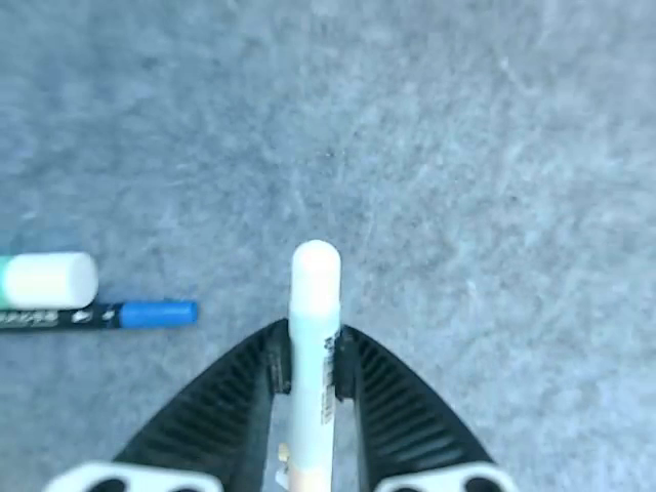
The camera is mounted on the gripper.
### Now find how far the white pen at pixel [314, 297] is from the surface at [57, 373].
roughly 5.2 inches

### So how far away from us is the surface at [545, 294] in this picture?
roughly 6.6 inches

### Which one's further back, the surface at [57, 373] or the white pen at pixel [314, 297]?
the surface at [57, 373]

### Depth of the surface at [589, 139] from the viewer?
roughly 5.8 inches

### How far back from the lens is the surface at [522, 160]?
roughly 5.9 inches

